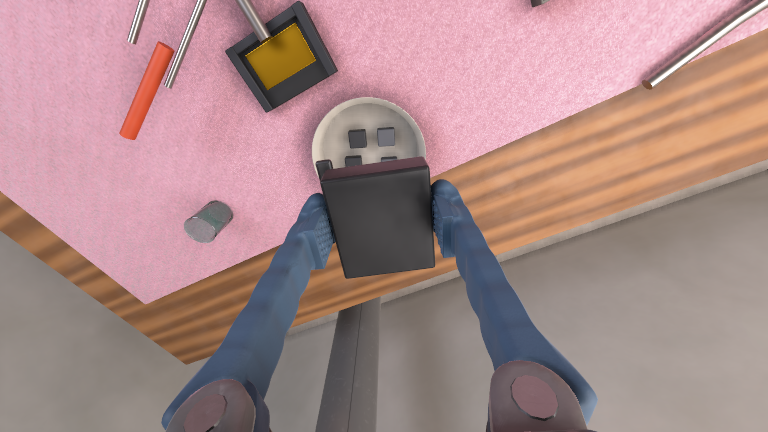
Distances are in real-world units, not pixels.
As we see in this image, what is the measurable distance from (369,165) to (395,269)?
6.8 cm

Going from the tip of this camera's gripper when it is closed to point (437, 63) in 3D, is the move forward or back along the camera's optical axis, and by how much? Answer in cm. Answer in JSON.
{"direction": "forward", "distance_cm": 17.9}

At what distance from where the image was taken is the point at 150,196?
1.496ft

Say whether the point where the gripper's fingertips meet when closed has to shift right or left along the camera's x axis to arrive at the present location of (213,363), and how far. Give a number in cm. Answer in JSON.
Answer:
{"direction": "left", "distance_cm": 4.8}

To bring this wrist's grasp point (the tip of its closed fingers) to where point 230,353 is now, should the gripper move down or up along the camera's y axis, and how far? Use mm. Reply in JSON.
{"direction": "down", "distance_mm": 44}

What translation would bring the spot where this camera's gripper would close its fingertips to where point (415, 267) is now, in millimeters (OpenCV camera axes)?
(22, 36, 4)

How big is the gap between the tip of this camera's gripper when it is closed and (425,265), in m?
0.045

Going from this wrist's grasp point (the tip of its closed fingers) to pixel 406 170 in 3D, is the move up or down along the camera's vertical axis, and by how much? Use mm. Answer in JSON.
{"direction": "up", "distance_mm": 21}

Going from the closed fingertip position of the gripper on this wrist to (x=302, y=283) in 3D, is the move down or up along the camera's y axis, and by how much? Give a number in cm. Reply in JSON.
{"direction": "down", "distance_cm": 3.5}

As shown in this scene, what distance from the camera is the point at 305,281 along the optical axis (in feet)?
0.443

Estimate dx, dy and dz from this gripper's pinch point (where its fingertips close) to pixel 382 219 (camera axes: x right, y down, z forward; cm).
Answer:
(0.1, 0.5, -1.4)

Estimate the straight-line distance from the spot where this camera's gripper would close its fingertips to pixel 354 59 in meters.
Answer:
0.267

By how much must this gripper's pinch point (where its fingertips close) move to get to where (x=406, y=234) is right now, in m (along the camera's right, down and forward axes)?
(0.015, 0.014, -0.009)

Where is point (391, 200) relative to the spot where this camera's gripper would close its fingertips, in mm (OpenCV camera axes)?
(6, -6, -20)

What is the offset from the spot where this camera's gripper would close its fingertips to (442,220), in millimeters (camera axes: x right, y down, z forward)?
(30, 5, -40)

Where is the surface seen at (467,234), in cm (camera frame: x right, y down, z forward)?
(3.7, 0.8, 12.3)

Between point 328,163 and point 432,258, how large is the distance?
0.087 meters

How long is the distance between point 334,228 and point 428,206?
5.6 centimetres

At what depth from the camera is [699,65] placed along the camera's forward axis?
361mm

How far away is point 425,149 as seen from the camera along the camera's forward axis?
376 mm
